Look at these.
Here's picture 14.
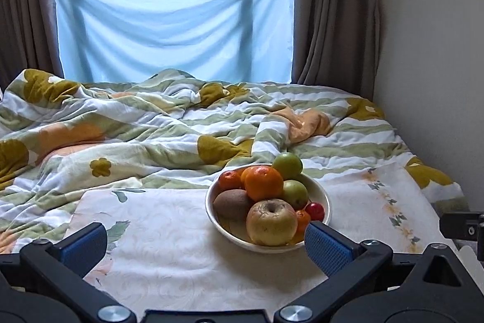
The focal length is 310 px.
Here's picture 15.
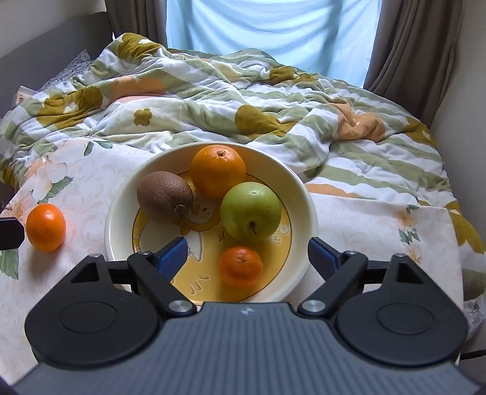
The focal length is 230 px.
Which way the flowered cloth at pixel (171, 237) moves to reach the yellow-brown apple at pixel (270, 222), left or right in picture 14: right.
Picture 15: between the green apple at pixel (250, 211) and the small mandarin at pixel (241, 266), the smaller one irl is the small mandarin.
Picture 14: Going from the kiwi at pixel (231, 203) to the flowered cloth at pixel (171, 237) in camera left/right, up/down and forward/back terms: 9.0 centimeters left, 5.2 centimeters down and 0.5 centimeters back.
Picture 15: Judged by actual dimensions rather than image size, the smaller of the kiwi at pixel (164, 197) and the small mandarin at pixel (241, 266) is the small mandarin.
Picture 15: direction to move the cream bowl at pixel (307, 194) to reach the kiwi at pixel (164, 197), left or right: left
